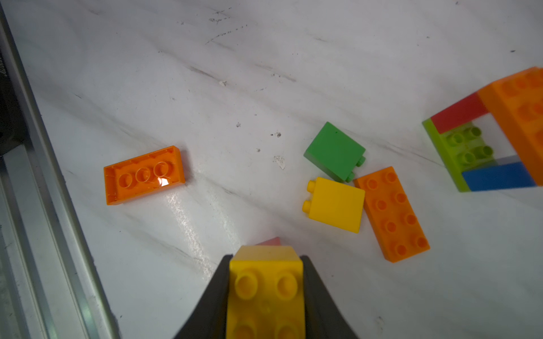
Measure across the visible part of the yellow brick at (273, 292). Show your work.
Actual size ≈ 2.9 cm
Edges: (228, 292), (303, 292)
Size in pixels = 303 − 228 = 75 px
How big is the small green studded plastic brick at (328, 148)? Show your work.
Actual size ≈ 3.8 cm
Edges: (314, 138), (354, 167)
Size in pixels = √((354 − 314)² + (167 − 138)²) = 49 px
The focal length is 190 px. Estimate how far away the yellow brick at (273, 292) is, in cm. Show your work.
Distance = focal length × actual size / size in pixels = 190 × 2.9 / 75 = 7.3 cm
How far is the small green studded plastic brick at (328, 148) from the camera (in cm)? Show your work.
Distance = focal length × actual size / size in pixels = 190 × 3.8 / 49 = 14.7 cm
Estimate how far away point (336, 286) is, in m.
0.15
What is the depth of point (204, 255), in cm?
15.8
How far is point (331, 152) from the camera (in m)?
0.15
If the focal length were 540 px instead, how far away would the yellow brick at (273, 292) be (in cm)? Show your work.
Distance = focal length × actual size / size in pixels = 540 × 2.9 / 75 = 20.9 cm
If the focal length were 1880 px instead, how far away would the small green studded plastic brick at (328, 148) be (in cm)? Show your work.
Distance = focal length × actual size / size in pixels = 1880 × 3.8 / 49 = 145.8 cm
